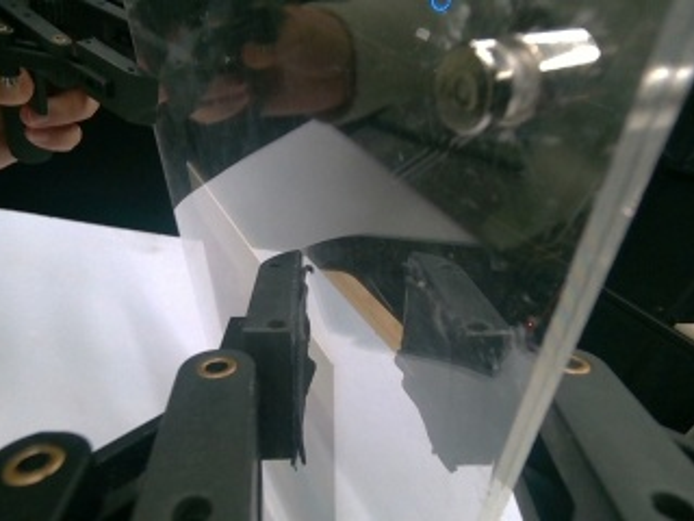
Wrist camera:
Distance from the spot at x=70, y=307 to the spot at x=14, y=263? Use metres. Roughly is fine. about 0.07 m
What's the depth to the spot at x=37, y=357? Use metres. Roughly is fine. about 0.34 m
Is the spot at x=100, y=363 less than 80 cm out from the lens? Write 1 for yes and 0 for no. 1
